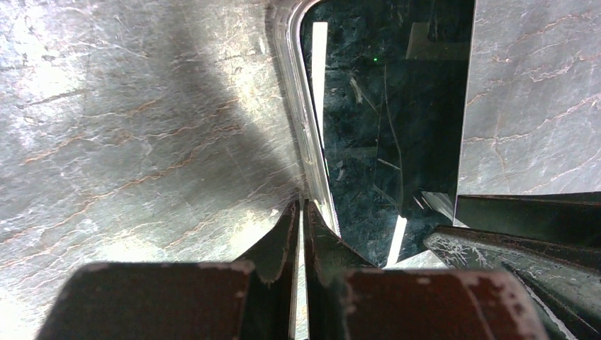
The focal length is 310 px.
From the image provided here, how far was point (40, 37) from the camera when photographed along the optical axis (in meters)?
0.082

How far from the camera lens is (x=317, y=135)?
0.130m

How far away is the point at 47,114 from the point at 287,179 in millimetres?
88

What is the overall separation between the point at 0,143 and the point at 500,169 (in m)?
0.264

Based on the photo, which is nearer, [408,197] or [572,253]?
[572,253]

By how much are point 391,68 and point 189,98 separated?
3.19 inches

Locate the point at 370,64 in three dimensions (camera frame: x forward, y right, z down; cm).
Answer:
(12.3, 2.6, -4.3)

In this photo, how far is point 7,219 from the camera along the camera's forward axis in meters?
0.100

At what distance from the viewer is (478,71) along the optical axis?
0.160 m

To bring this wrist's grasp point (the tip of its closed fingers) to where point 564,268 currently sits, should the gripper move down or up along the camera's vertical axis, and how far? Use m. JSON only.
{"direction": "down", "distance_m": 0.018}

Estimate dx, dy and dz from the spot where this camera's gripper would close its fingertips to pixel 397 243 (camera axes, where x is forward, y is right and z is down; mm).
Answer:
(22, 54, 22)

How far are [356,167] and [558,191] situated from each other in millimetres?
258

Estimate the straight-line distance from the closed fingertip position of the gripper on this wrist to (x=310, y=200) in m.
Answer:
0.007

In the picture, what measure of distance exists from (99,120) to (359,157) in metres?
0.100

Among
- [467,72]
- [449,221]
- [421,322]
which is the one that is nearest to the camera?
[421,322]

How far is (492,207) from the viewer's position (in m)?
0.162

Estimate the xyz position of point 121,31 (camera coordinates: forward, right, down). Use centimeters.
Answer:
(8.9, -5.4, -4.1)

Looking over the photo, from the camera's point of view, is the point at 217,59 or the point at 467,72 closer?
the point at 217,59

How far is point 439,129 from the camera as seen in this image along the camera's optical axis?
147mm

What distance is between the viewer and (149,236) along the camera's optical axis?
126 mm

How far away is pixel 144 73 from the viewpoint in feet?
0.316

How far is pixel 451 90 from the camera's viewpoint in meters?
0.143

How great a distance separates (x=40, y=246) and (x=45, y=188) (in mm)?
25

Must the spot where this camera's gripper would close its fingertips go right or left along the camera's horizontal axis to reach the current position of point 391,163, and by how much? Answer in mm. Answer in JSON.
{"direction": "right", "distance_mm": 43}

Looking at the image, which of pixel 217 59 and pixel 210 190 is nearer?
pixel 217 59

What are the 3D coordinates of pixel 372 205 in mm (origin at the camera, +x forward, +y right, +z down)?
(153, 33, 17)

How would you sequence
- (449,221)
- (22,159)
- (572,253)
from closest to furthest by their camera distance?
1. (22,159)
2. (572,253)
3. (449,221)
